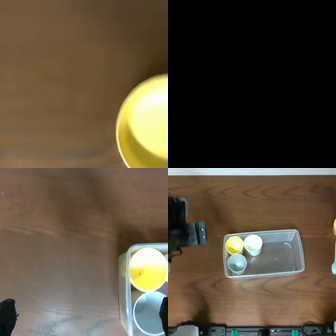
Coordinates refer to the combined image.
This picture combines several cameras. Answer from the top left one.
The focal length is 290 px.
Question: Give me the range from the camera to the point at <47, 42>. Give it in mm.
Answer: 365

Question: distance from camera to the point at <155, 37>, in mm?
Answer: 359

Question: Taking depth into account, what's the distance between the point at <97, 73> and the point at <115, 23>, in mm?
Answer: 68

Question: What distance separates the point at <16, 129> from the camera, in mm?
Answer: 346

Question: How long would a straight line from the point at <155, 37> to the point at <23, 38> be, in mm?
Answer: 161

